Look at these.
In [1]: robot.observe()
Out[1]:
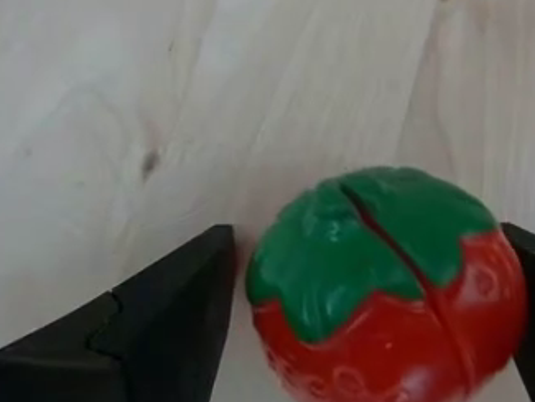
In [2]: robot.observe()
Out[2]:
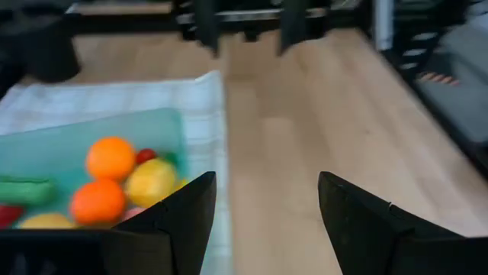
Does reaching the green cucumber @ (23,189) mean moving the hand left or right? left
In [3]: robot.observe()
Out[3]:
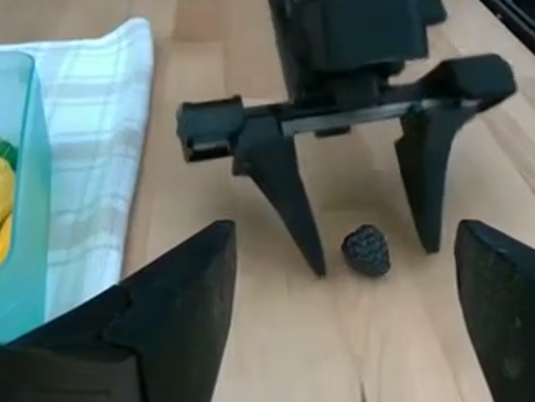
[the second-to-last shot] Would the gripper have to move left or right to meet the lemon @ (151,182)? left
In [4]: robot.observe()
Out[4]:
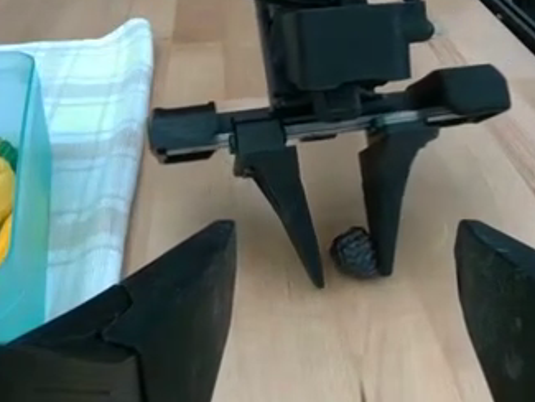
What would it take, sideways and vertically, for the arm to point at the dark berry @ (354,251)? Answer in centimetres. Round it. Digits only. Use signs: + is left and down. -2, 9
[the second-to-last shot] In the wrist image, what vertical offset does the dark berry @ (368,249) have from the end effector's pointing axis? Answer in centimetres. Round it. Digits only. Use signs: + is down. 9
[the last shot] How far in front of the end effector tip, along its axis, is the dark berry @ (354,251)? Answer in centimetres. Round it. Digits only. 15
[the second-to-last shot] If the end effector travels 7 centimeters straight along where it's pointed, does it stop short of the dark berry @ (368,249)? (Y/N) Y.
